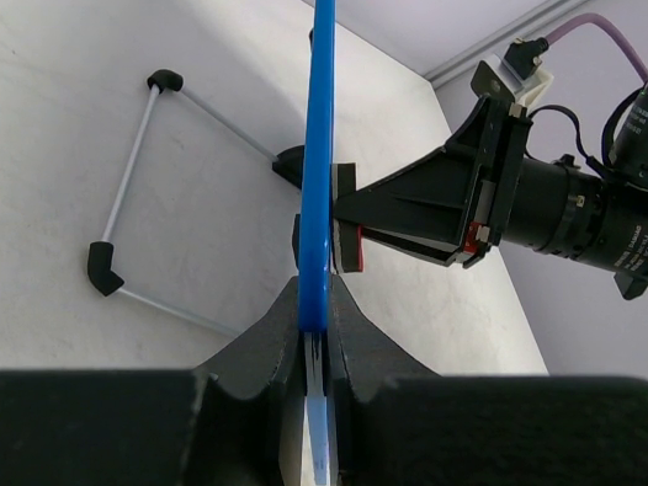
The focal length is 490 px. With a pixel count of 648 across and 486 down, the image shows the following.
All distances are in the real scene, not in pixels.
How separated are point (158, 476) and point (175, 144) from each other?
0.288 meters

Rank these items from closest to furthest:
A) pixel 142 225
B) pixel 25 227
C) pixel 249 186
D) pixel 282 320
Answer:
1. pixel 282 320
2. pixel 25 227
3. pixel 142 225
4. pixel 249 186

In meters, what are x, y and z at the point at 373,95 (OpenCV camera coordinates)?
(0.063, -0.187, 0.607)

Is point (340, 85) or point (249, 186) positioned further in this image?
point (340, 85)

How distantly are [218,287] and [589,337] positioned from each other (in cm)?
69.7

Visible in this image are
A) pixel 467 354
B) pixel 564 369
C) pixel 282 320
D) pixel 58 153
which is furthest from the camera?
pixel 564 369

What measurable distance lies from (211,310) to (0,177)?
12.1 cm

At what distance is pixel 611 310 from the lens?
0.751m

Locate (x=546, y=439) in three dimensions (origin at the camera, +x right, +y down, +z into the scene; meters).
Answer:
(0.014, 0.013, 0.031)

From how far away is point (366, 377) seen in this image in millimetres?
74

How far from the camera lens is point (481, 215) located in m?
0.294

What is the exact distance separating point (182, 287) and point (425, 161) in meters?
0.166

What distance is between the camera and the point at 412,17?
68.8 cm

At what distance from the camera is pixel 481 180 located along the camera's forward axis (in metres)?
0.295

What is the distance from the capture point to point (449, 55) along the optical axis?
2.720ft

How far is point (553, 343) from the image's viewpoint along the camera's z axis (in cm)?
79.7

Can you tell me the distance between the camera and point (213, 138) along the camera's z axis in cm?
32.7

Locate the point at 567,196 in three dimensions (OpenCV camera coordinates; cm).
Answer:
(14.7, -2.8, 29.2)

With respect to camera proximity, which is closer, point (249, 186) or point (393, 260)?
point (249, 186)

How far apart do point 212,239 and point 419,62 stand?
0.651m

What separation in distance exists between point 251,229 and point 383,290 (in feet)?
0.527

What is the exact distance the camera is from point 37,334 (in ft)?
0.639

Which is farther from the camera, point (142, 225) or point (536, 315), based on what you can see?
point (536, 315)
